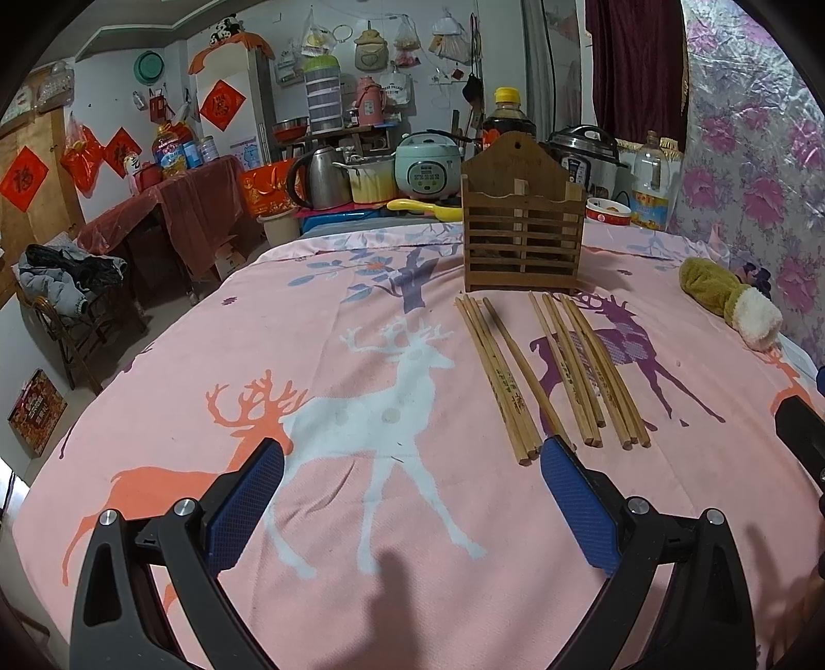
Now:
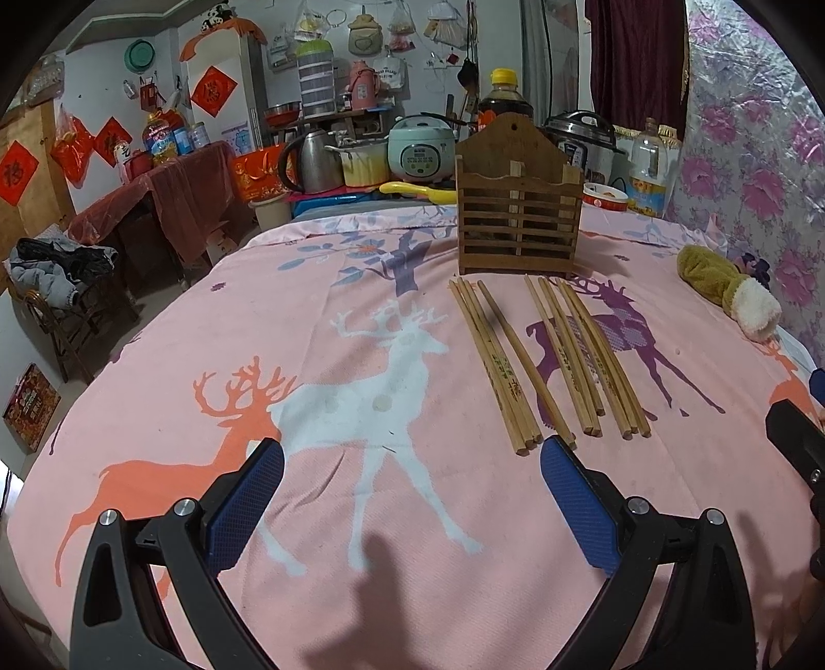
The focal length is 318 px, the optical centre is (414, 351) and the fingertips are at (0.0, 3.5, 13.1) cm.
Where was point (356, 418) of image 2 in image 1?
[365, 430]
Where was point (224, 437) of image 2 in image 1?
[237, 447]
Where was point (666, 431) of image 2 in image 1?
[665, 441]
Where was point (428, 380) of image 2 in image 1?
[435, 394]
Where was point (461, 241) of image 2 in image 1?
[467, 259]
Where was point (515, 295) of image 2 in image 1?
[520, 311]
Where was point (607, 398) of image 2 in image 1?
[607, 410]
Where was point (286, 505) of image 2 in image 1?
[297, 511]
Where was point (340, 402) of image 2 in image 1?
[349, 414]
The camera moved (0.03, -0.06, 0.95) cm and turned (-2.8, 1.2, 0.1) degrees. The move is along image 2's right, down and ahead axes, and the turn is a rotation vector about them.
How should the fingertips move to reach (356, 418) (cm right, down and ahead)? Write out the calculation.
Match in image 1: (365, 430)
Lens distortion: small
Corrected for the turn = (365, 430) rotated by (2.8, -1.2, -0.1) degrees = (359, 414)
Shift in y = 414 − 418 = -4 px, too small to triangulate
Estimated depth ≈ 19.4 cm
Right of the camera ≈ -3.7 cm
Down from the camera ≈ 4.2 cm
From the fingertips = (right, down, depth) − fingertips = (-3.7, 4.2, 19.4) − (0.0, 3.5, 13.1) = (-3.7, 0.7, 6.3) cm
If I closed now, would that point be between the fingertips? no
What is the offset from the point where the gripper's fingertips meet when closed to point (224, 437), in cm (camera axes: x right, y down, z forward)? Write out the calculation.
Match in image 1: (237, 447)
Lens distortion: too large to triangulate
Estimated depth ≈ 18.0 cm
Right of the camera ≈ -12.7 cm
Down from the camera ≈ 5.8 cm
From the fingertips = (right, down, depth) − fingertips = (-12.7, 5.8, 18.0) − (0.0, 3.5, 13.1) = (-12.7, 2.3, 4.9) cm
If I closed now, would that point be between the fingertips? no
